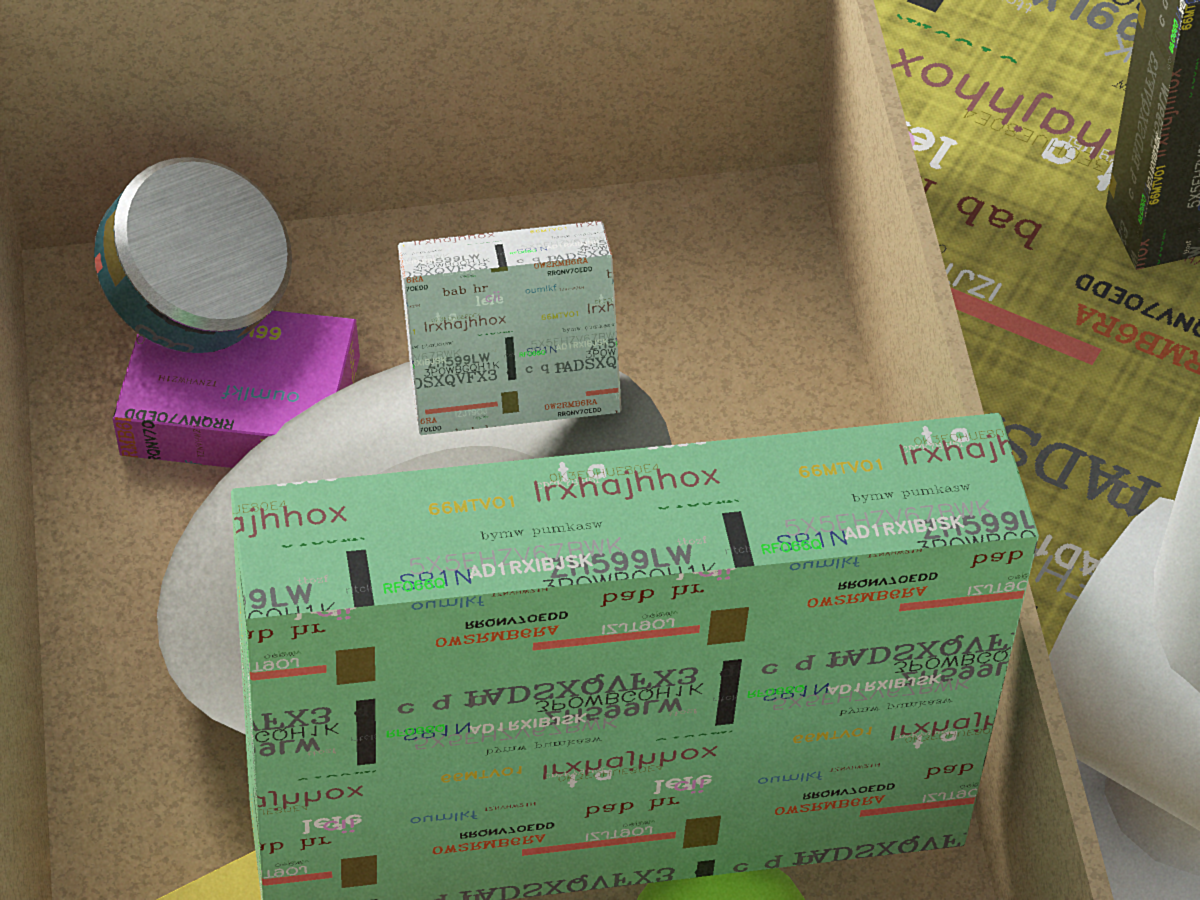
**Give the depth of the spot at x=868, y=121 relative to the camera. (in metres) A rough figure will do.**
About 1.5 metres.

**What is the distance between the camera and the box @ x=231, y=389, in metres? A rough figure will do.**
About 1.5 metres.

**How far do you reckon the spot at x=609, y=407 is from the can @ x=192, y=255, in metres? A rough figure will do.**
About 0.2 metres.

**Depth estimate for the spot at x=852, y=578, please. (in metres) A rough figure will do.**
About 1.2 metres.

